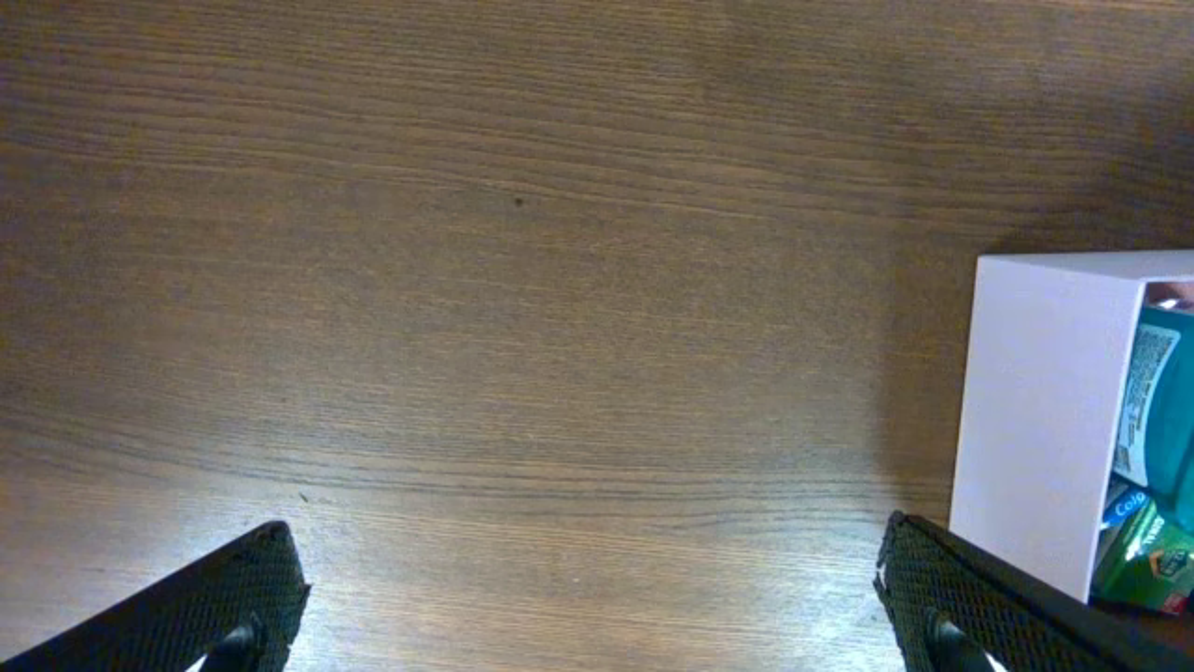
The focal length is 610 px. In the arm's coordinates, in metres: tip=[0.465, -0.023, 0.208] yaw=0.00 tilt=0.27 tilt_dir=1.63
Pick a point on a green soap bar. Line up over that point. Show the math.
Green soap bar: pixel (1146, 568)
Going straight down, the gripper lands at: (605, 324)
Offset right in the image: about 0.271 m
Offset up in the image: about -0.116 m
Image right, in the arm's axes = (cos(yaw), sin(yaw)) = (cos(0.00), sin(0.00)) = (1.000, 0.000)
Image up, in the arm's axes = (-sin(yaw), cos(yaw)) = (0.000, 1.000)
Move = offset right * image right + offset up * image up = 0.271 * (1.000, 0.000) + (-0.116) * (0.000, 1.000) = (0.271, -0.116) m
Target = tip + move = (0.465, -0.023) + (0.271, -0.116) = (0.736, -0.139) m
Distance to move = sqrt(0.271^2 + (-0.116)^2) = 0.295 m
Lined up to begin with (within 0.02 m)? 0.295 >= 0.02, so no
